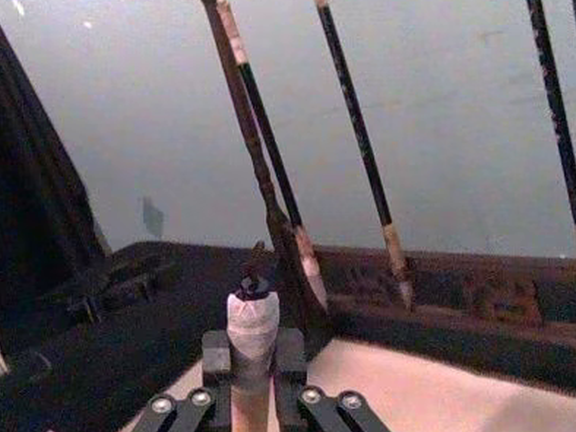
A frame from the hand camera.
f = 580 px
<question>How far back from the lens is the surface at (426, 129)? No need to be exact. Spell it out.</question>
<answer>Fifty-six centimetres</answer>
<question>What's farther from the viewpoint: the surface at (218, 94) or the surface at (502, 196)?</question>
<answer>The surface at (218, 94)</answer>
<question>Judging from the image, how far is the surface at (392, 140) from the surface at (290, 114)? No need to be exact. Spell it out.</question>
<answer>Thirteen centimetres</answer>
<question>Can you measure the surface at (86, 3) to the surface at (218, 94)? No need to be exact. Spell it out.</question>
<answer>Twenty-seven centimetres</answer>
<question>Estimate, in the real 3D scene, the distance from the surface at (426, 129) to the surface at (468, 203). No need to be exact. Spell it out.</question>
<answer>Eight centimetres</answer>
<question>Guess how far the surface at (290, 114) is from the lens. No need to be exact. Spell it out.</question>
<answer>Sixty-six centimetres</answer>
